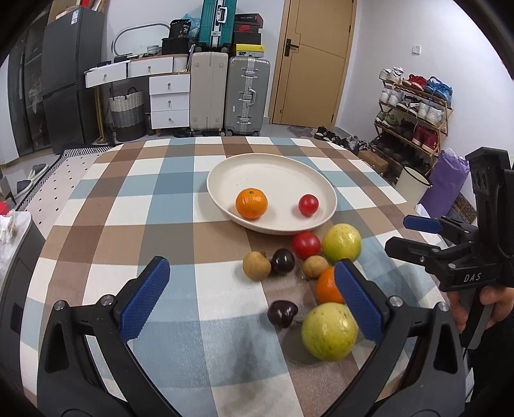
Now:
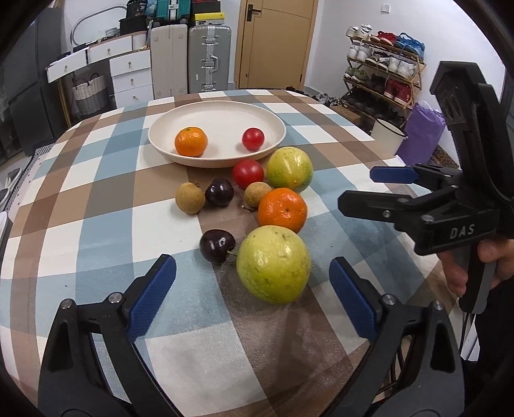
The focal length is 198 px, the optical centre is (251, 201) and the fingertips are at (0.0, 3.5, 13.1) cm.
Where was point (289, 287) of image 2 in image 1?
[343, 351]
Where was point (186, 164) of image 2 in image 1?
[246, 226]
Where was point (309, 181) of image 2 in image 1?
[358, 256]
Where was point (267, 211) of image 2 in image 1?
[327, 287]
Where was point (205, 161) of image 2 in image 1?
[269, 230]
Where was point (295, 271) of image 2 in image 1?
[350, 340]
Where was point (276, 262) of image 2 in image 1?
[339, 335]
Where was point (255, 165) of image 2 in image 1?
[313, 238]
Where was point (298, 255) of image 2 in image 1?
[353, 329]
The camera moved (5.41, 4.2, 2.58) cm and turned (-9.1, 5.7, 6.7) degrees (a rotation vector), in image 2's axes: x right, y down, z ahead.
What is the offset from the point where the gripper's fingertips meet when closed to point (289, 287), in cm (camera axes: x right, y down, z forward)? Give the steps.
Same point in image 1: (343, 351)
Lens distortion: too large to triangulate
Depth ~ 11.8 cm
Right of the camera ~ 2.5 cm
Down from the camera ~ 5.6 cm
From the fingertips = (right, down, depth) - fingertips = (2.5, 5.6, 11.8) - (0.0, 3.5, 13.1) = (2.5, 2.1, -1.3) cm
Would closing now pinch that exact spot? maybe
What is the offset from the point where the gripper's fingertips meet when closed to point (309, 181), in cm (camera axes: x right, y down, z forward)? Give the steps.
Same point in image 1: (358, 256)
Lens distortion: too large to triangulate
Depth ~ 21.6 cm
Right of the camera ~ 6.6 cm
Down from the camera ~ -2.2 cm
From the fingertips = (right, down, depth) - fingertips = (6.6, -2.2, 21.6) - (0.0, 3.5, 13.1) = (6.6, -5.7, 8.5) cm
Would closing now pinch that exact spot? no
